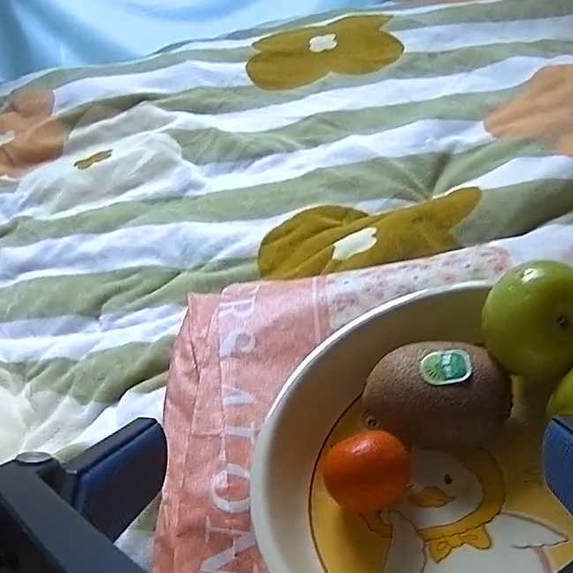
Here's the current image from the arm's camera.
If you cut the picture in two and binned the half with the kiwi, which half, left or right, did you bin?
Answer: Right.
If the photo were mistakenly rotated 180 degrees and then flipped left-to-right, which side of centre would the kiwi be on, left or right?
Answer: Right.
